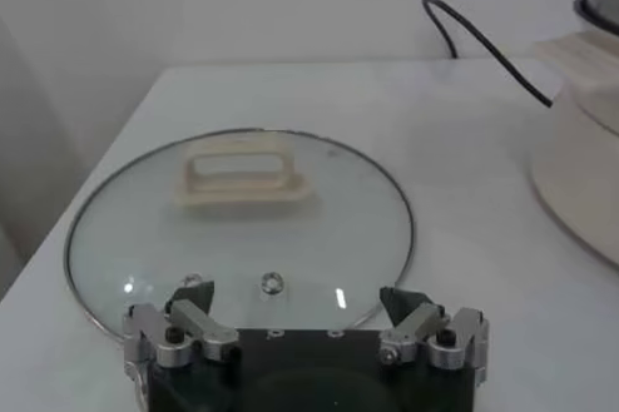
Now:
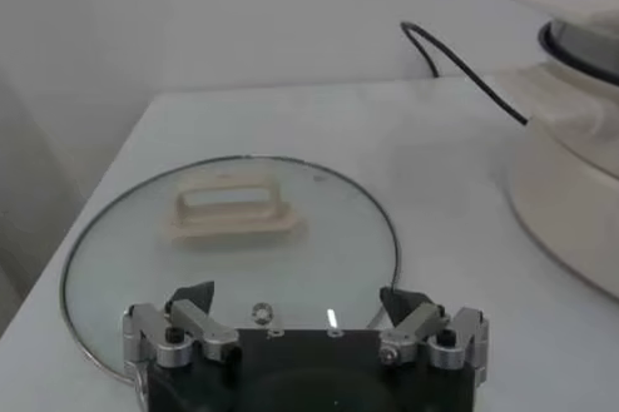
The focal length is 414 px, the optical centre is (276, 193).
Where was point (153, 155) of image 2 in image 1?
[162, 126]
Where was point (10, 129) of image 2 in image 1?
[18, 98]
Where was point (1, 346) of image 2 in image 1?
[3, 306]
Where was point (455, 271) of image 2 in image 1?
[473, 249]
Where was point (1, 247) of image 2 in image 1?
[7, 218]
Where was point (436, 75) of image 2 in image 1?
[455, 56]
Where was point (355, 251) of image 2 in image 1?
[368, 225]
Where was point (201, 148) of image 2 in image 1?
[211, 120]
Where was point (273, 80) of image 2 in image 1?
[287, 56]
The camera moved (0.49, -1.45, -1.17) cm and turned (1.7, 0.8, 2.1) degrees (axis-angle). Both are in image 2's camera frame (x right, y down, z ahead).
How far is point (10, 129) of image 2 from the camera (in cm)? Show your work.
Match in image 1: (18, 98)
Lens distortion: small
Corrected for the turn = (18, 98) rotated by (-1.7, -0.8, -2.1) degrees = (8, 120)
Shift in y = 120 - 129 = -9 px, too small to triangulate
Depth: about 66.6 cm
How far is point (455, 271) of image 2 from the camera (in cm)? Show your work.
Match in image 1: (473, 249)
Lens distortion: small
Corrected for the turn = (473, 249) rotated by (-1.7, -0.8, -2.1) degrees = (469, 254)
Shift in y = 254 - 271 = -17 px
Pixels from centre = 254 - 193 = 61 px
Depth = (focal length * move down - pixels from centre * move ahead) / shift = (414 * (-1.45) - 61 * (-1.17)) / (-17) = (-600.3 - (-71.37)) / (-17) = -528.93 / (-17) = 31.1 cm
